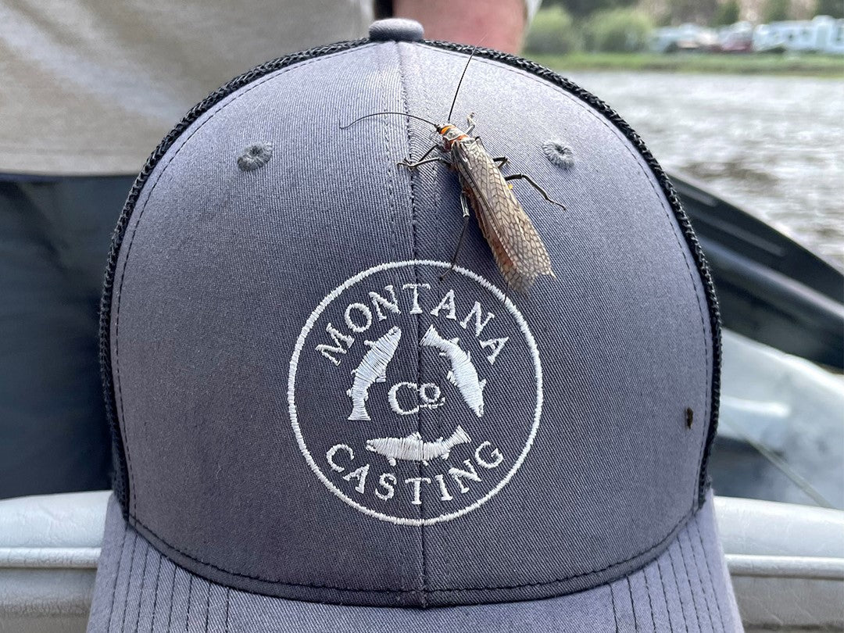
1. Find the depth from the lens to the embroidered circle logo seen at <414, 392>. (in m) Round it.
That's 0.33 meters.
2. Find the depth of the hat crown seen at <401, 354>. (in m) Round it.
That's 0.33 meters.
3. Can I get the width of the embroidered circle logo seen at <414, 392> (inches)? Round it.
Around 3 inches across.
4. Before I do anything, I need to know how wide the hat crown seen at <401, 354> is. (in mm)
Somewhere near 166 millimeters.
